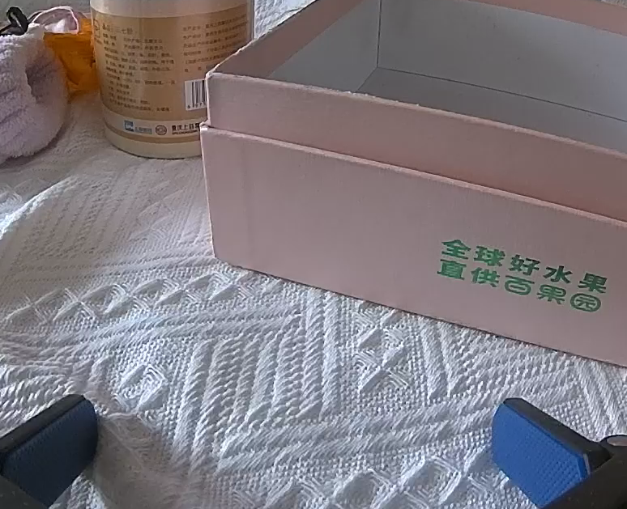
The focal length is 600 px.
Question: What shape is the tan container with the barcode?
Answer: A cylinder

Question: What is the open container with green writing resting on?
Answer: It is resting on a white textured cloth.

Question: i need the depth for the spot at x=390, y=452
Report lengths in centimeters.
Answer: 15.1 centimetres

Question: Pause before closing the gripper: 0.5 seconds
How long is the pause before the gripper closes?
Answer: 0.5 seconds

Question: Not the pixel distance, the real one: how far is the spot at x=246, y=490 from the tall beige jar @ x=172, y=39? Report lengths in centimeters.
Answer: 17.8 centimetres

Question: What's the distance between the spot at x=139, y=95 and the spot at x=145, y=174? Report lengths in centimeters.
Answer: 3.5 centimetres

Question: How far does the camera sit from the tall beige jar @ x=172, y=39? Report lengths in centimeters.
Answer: 23.3 centimetres

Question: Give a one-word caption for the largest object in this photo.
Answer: Box

